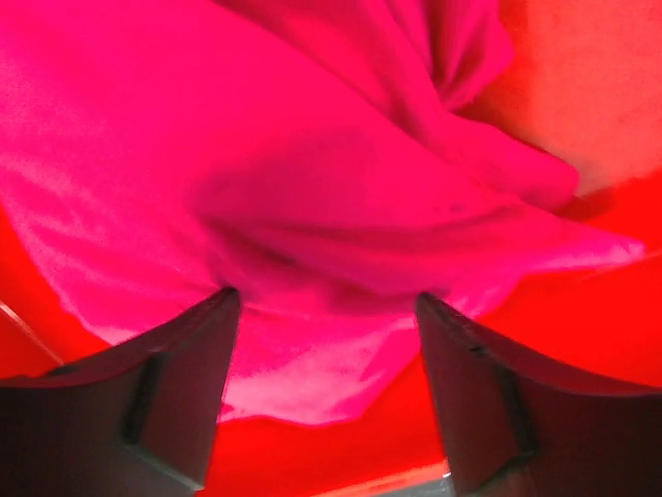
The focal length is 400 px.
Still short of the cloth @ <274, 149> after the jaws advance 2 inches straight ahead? no
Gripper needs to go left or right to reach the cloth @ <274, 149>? left
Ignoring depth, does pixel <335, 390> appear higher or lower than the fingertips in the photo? lower
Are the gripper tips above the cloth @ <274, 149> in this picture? no
